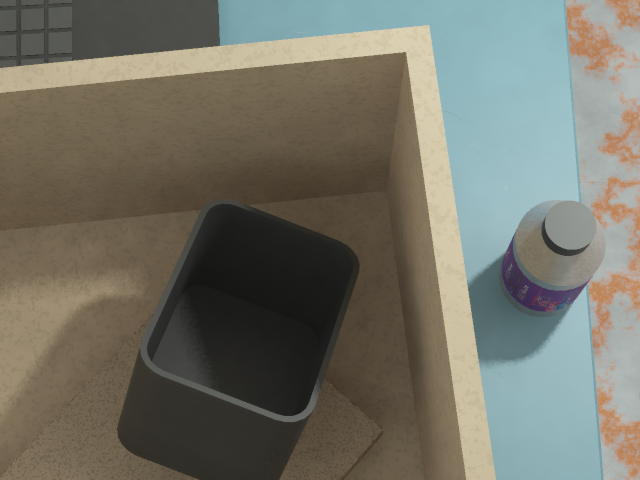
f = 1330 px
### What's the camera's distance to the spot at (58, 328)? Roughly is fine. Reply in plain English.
Looking through the camera, the spot at (58, 328) is about 34 inches away.

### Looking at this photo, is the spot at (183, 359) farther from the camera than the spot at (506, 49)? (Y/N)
N.

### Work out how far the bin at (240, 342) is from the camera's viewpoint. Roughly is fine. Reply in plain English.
The range from the camera to the bin at (240, 342) is 32 inches.

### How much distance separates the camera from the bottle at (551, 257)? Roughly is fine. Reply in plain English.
From the lens, the bottle at (551, 257) is about 31 inches away.

